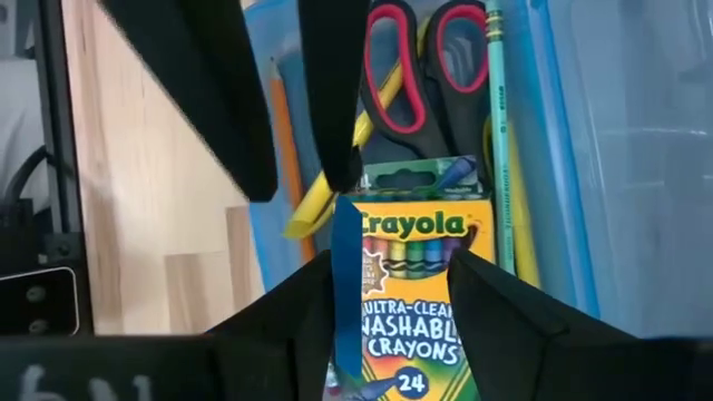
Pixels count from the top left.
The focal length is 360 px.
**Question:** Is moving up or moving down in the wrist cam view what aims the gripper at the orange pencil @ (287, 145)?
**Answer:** Up.

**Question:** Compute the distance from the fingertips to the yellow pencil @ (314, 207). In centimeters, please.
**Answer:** ~8.9 cm.

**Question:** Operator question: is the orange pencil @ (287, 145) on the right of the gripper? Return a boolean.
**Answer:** False

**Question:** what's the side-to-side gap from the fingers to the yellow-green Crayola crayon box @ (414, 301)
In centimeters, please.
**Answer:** Right 1.4 cm.

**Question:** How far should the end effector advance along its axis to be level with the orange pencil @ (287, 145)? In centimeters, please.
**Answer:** ~10.4 cm.

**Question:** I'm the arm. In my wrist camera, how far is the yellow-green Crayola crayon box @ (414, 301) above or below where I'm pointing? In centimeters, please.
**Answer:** Down 4.3 cm.

